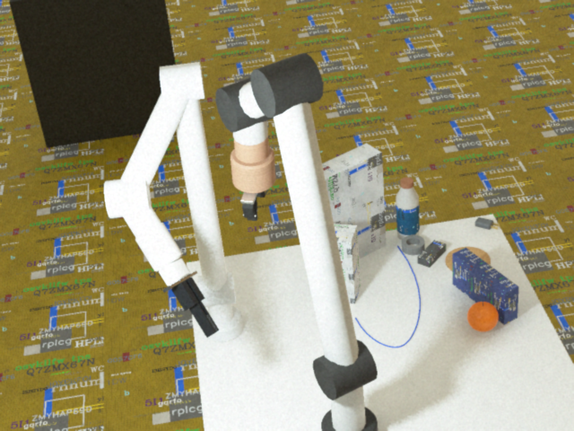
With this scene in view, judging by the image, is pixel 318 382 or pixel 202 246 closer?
pixel 318 382

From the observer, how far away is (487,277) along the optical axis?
7.347 ft

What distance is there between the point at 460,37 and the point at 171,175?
5.136ft

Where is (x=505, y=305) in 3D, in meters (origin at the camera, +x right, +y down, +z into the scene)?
(0.455, 0.188, 2.214)

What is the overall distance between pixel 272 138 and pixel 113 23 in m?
0.755

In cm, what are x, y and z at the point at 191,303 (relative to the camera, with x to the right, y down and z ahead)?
(-17.0, 15.7, 189.2)

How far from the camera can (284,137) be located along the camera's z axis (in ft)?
5.642

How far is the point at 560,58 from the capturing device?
453.4 centimetres

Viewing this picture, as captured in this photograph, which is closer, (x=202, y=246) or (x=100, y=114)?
(x=202, y=246)

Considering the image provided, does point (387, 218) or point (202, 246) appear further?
point (387, 218)

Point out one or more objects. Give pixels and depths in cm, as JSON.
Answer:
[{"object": "plug", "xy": [485, 224], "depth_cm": 251.6}]

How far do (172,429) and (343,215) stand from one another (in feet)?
3.116

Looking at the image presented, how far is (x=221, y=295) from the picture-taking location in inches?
87.38

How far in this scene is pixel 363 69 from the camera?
4614mm

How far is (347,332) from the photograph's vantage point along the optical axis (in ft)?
6.135

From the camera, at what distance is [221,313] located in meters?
2.256

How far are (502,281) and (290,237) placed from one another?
149.9cm

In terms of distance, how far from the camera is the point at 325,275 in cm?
181.6
